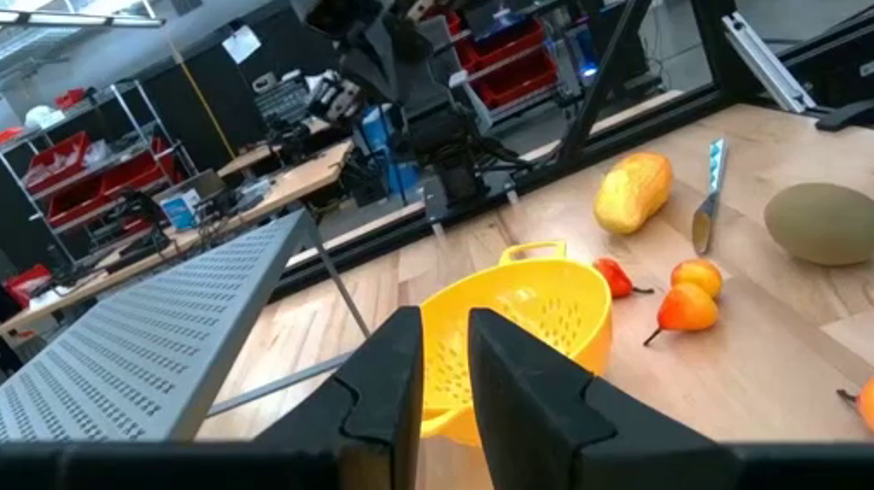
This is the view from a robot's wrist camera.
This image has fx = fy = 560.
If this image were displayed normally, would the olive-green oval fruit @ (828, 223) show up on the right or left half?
right

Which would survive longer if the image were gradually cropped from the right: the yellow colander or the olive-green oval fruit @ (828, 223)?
the yellow colander

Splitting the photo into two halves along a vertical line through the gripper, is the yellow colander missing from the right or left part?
left

